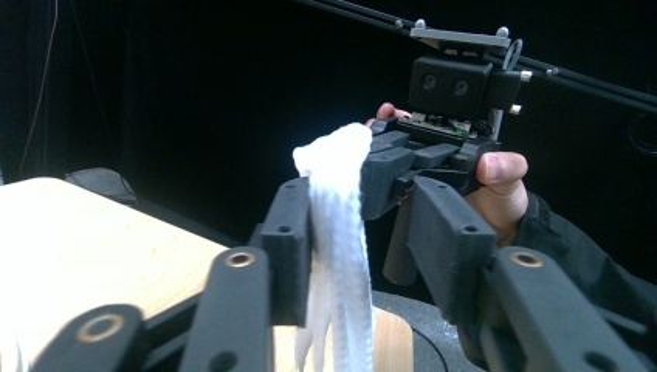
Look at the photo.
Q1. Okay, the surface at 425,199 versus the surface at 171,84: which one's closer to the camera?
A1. The surface at 425,199

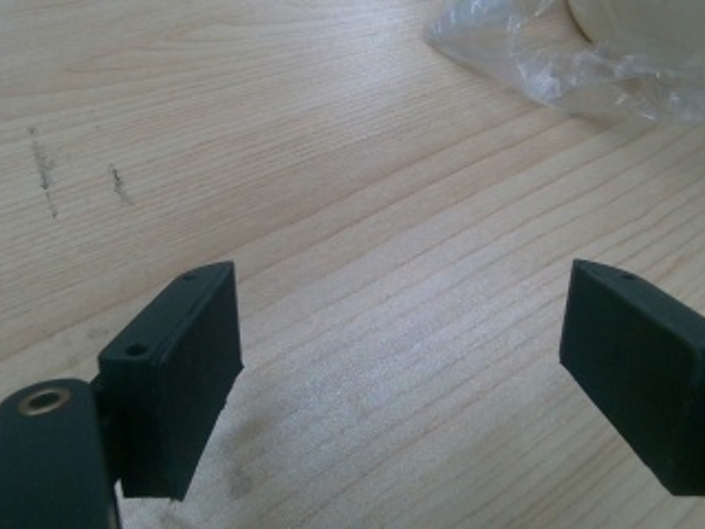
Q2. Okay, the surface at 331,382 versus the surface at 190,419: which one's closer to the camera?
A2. The surface at 190,419

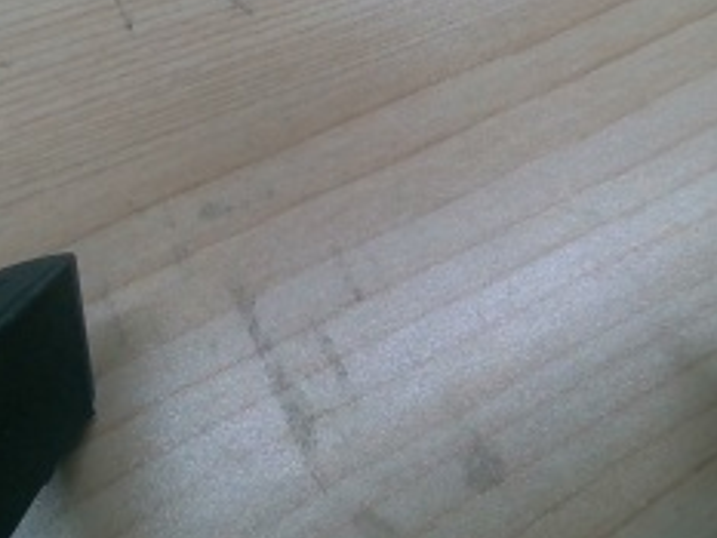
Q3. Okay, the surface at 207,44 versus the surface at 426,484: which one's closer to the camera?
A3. The surface at 426,484

